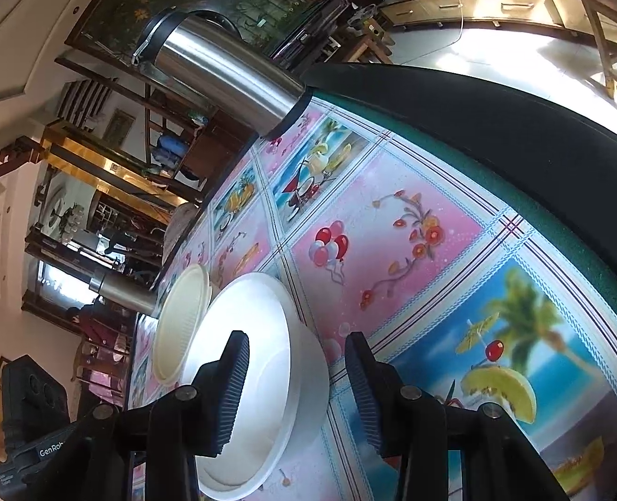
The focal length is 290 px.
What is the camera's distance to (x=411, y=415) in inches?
2.60

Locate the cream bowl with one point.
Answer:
(180,321)

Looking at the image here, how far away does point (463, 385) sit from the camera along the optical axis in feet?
0.352

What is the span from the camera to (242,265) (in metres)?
0.336

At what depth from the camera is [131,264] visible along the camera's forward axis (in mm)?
4531

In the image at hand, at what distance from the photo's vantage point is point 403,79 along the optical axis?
25.0 cm

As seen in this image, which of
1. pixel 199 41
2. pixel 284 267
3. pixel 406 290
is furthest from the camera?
pixel 199 41

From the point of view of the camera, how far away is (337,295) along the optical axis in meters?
0.198

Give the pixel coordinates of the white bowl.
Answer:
(266,363)

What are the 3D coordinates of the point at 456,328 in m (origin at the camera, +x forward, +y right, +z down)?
(0.124, 0.073, 0.037)

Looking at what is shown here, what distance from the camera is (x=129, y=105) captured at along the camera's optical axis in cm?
424.6

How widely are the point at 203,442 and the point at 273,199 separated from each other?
0.317m

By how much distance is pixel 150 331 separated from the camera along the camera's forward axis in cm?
59.1

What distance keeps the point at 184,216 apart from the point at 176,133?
1829mm

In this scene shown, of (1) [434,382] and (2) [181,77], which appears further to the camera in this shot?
(2) [181,77]

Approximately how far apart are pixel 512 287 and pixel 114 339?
3.267 meters

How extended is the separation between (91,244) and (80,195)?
107.5 cm

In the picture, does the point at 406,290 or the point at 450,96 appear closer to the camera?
the point at 406,290

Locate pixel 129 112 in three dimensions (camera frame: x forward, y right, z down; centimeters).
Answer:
(429.2, -340.2, -272.8)
